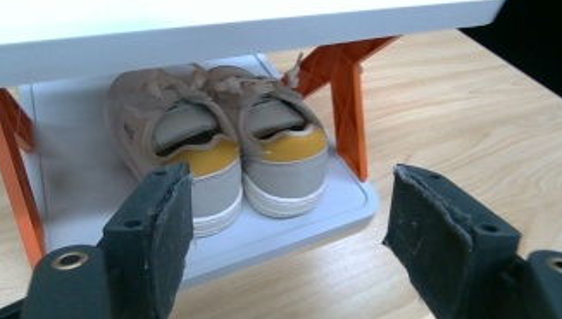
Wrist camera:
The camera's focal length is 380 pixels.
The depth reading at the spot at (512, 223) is 32.2 cm.
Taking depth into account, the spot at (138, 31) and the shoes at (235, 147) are 12.9 cm apart.
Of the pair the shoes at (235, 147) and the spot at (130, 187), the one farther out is the spot at (130, 187).
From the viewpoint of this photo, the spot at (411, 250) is 9.8 cm away.
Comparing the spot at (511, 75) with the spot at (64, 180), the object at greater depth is the spot at (511, 75).
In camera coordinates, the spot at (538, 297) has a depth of 6.3 cm.
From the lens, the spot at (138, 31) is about 10.4 cm away.
